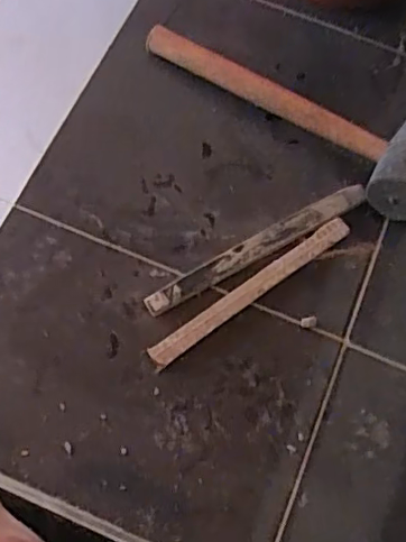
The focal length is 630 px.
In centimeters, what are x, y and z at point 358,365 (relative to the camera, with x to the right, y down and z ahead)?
(12.4, 7.5, 49.9)

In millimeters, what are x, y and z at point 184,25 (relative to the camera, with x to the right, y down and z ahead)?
(-18, -237, 608)

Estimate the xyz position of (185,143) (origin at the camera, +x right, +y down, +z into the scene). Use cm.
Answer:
(-1.6, -11.4, 56.2)

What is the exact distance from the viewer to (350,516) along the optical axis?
0.454 metres

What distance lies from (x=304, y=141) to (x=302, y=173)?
0.031 meters

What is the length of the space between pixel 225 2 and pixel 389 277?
0.322 meters

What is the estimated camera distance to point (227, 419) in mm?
473

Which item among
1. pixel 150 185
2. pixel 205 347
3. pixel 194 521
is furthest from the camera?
pixel 150 185

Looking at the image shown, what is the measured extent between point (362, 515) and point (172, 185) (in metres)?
0.305

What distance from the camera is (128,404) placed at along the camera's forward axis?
47.4 centimetres

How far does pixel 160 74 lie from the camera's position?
59.0 centimetres

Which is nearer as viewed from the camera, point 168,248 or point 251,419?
point 251,419

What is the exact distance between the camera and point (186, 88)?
58.4 cm

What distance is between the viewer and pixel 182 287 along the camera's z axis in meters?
0.505

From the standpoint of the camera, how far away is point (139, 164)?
0.555 meters

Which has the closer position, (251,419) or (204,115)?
(251,419)

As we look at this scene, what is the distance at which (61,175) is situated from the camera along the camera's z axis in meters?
0.546

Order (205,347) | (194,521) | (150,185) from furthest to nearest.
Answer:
(150,185)
(205,347)
(194,521)

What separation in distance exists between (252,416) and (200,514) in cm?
8.0

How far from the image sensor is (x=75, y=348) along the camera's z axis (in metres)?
0.488

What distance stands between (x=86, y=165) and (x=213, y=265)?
0.481 ft

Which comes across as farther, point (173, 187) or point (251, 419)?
point (173, 187)

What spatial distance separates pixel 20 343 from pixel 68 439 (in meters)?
0.084
